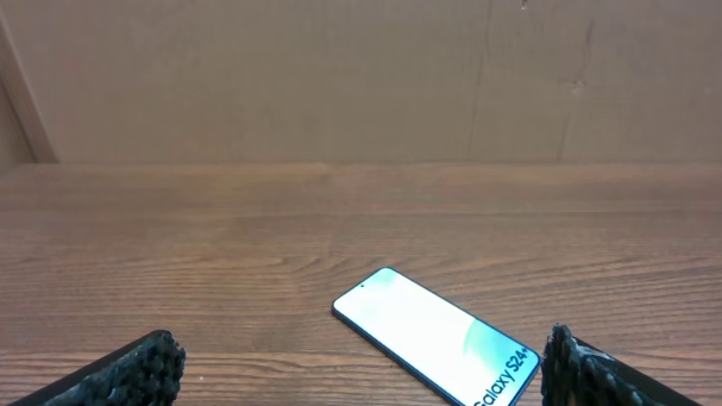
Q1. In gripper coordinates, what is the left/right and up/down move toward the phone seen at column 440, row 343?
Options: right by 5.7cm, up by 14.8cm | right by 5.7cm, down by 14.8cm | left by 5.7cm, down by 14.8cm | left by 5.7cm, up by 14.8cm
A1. right by 5.7cm, down by 14.8cm

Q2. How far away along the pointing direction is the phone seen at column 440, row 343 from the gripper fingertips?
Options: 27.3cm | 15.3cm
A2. 15.3cm

